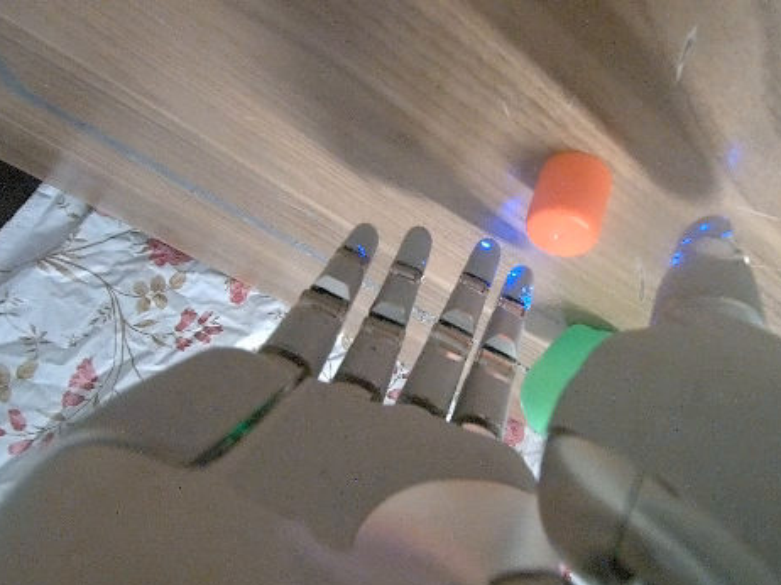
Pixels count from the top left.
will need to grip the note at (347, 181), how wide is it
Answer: I don't see any note in this image.
